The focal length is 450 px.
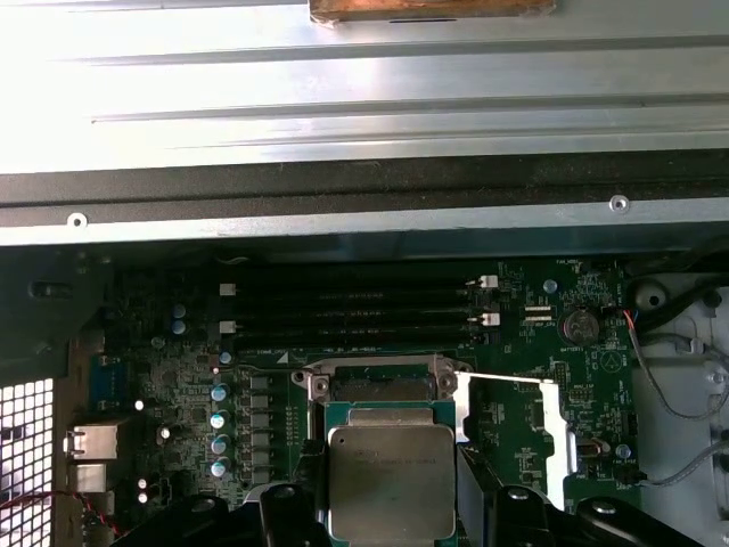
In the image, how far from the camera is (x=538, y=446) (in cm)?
25.3

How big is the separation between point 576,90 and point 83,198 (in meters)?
0.29

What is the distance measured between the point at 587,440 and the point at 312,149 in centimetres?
23.7

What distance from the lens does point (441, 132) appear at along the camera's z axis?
11.47 inches

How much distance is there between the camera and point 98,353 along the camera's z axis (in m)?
0.25

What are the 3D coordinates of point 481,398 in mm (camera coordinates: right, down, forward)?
(66, 68, 255)

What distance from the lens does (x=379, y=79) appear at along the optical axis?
11.58 inches

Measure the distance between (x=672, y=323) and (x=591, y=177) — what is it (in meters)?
0.22

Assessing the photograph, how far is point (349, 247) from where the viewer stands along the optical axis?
22.4 centimetres

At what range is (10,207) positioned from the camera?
0.11 metres

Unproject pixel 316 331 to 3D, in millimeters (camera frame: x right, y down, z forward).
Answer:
(-28, 30, 257)

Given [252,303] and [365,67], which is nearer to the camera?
[252,303]

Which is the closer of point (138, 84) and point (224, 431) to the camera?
point (224, 431)

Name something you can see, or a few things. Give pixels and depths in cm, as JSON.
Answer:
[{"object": "cpu", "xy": [390, 480], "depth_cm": 14.6}, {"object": "cover", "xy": [555, 427], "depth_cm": 20.3}]

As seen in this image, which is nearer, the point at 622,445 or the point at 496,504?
the point at 496,504

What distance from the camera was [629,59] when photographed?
29.3 cm

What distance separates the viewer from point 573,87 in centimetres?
29.2

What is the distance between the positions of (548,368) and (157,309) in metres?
0.23
